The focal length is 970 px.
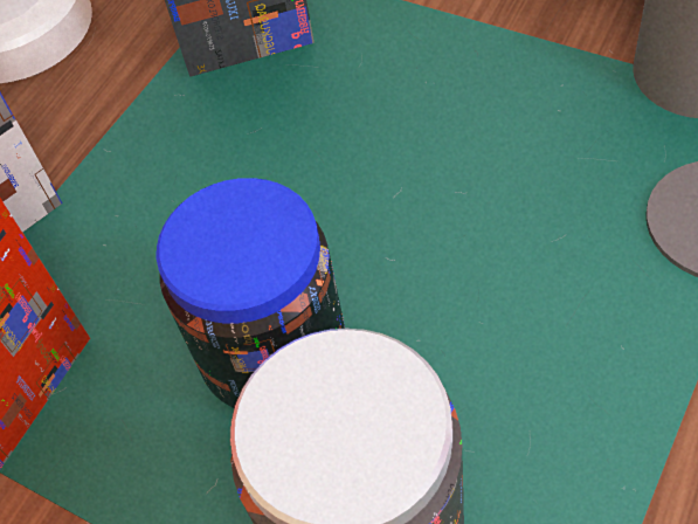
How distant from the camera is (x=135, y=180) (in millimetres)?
625

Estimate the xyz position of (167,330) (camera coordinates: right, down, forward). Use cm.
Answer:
(-10.4, 3.9, 55.7)

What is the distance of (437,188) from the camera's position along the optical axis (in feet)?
1.95

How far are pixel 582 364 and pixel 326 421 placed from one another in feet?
0.69

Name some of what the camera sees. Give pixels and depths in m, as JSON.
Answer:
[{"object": "jar", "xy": [349, 445], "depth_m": 0.349}]

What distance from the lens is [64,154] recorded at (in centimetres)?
64.7

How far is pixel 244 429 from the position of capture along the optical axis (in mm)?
357

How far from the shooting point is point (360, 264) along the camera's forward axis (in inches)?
22.39

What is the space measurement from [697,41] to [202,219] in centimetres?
30.5

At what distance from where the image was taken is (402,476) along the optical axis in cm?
34.0

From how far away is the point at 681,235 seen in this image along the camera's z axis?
0.55 meters

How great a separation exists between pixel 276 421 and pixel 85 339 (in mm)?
233

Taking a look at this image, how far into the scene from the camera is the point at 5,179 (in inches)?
22.64

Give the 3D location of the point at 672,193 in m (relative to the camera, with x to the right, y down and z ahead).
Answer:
(0.190, -0.040, 0.569)
